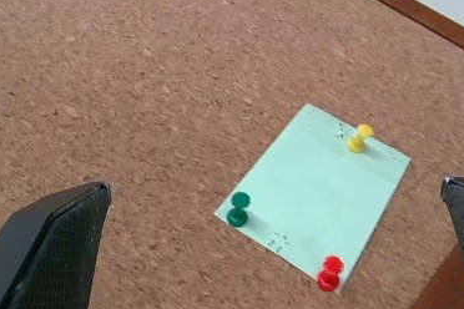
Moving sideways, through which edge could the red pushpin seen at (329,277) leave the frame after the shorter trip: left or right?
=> Right
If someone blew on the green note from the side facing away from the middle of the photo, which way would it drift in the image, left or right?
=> Left
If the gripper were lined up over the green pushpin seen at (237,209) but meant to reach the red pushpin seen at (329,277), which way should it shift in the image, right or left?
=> Right
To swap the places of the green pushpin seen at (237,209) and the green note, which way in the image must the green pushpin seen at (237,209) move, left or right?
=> Right
